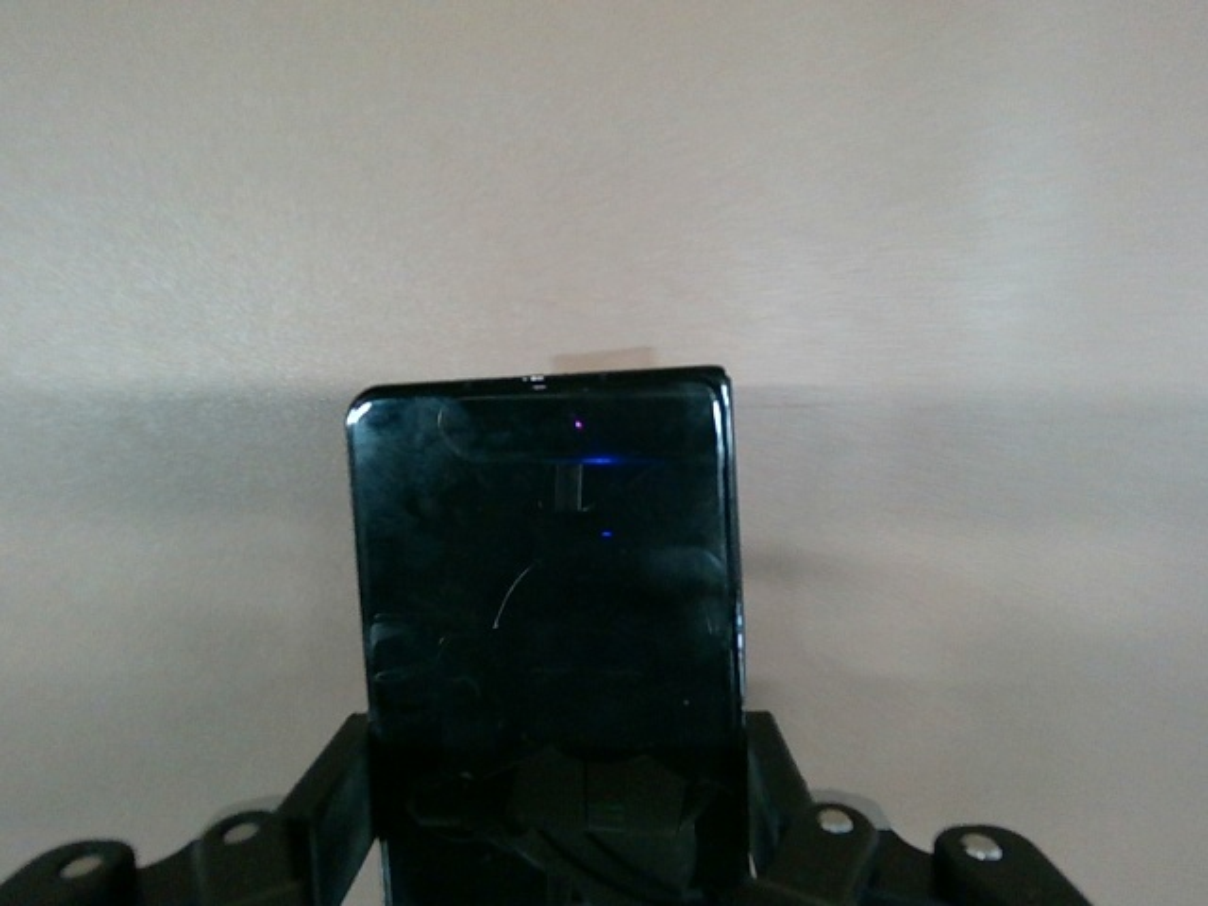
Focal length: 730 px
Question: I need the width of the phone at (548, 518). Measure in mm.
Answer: Around 69 millimeters

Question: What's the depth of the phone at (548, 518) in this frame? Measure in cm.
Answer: Around 12.9 centimeters

